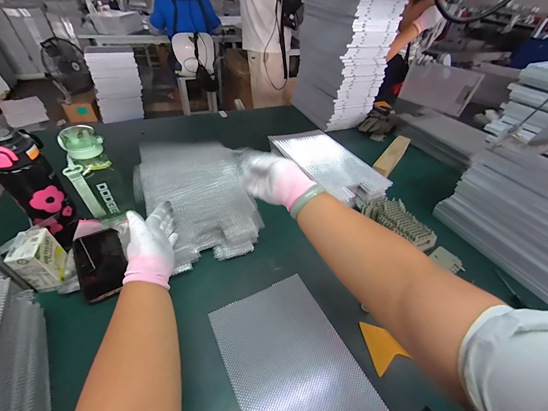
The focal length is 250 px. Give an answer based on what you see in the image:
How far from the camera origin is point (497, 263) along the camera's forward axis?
597 millimetres

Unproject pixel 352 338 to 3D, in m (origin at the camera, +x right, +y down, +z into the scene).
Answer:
(0.144, 0.243, 0.446)

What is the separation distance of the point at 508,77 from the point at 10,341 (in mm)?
2083

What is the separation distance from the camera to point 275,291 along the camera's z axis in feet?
1.653

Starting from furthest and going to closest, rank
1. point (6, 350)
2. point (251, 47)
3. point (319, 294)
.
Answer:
point (251, 47)
point (319, 294)
point (6, 350)

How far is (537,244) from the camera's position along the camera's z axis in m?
0.522

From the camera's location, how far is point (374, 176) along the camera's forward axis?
66.9 centimetres

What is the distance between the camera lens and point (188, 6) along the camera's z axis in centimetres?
185.2

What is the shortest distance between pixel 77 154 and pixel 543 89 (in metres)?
0.908

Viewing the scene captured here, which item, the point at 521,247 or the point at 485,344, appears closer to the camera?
the point at 485,344

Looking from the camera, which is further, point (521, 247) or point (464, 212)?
point (464, 212)

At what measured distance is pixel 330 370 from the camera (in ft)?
1.369

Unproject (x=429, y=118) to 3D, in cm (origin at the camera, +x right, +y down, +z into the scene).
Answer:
(61.7, -34.5, 97.1)

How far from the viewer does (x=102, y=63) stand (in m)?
1.912

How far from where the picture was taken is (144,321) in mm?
299

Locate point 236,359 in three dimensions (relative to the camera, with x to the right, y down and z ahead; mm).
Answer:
(-63, 260, 414)

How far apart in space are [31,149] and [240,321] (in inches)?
18.79

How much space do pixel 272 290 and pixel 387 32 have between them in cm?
99.1

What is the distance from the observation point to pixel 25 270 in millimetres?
422

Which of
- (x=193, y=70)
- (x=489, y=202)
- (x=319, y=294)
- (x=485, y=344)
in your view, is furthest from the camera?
(x=193, y=70)

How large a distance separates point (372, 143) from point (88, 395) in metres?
1.102

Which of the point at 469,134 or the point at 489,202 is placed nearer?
the point at 489,202

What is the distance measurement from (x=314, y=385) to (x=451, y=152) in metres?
0.895
